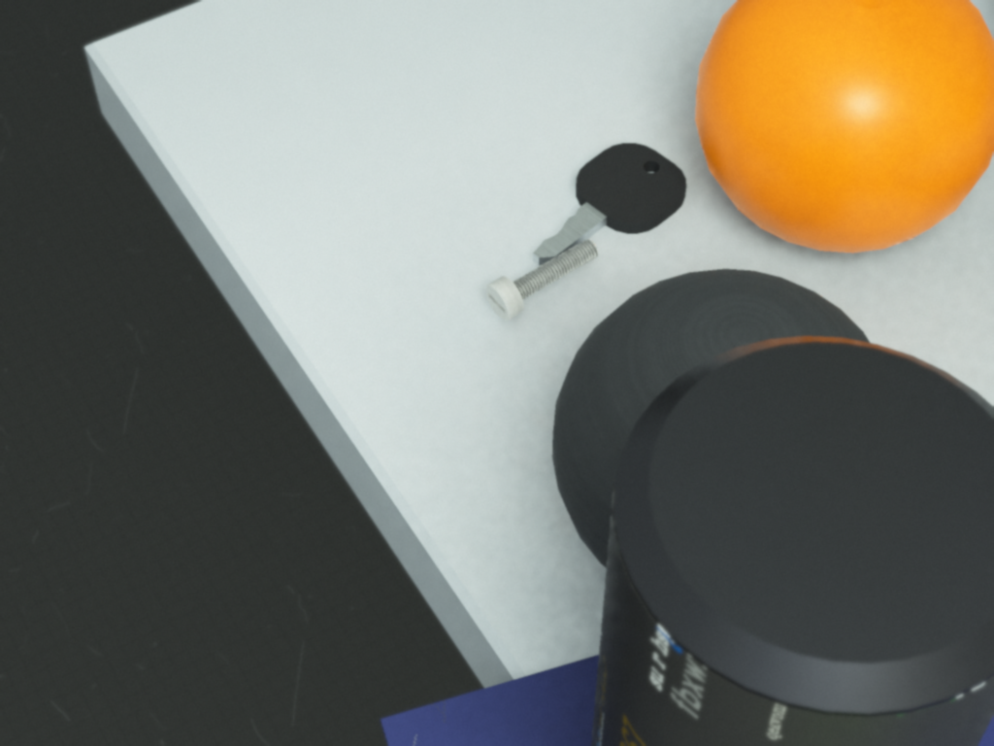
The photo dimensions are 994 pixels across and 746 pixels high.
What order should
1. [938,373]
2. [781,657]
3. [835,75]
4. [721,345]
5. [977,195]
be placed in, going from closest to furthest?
1. [781,657]
2. [938,373]
3. [721,345]
4. [835,75]
5. [977,195]

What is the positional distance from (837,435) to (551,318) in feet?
0.62

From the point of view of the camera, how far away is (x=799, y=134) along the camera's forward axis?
35.9cm

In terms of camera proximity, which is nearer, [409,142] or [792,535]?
[792,535]

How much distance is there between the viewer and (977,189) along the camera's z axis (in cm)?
41.4

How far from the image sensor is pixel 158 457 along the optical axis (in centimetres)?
113.0

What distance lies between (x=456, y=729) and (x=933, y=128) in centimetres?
15.9

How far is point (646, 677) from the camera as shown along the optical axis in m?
0.21

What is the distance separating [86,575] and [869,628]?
3.089 ft

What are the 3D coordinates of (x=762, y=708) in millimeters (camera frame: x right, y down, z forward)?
(30, 38, 191)

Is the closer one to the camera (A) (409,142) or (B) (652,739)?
(B) (652,739)

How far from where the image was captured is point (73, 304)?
3.968 ft

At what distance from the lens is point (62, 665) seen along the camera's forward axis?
1038 mm

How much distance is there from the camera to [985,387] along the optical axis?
37.8 centimetres

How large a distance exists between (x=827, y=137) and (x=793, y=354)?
0.511 feet

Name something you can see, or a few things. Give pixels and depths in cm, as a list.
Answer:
- bolt (541,277): 39.0 cm

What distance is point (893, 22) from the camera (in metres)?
0.36

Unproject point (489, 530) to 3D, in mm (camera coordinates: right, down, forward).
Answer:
(-2, 33, 356)
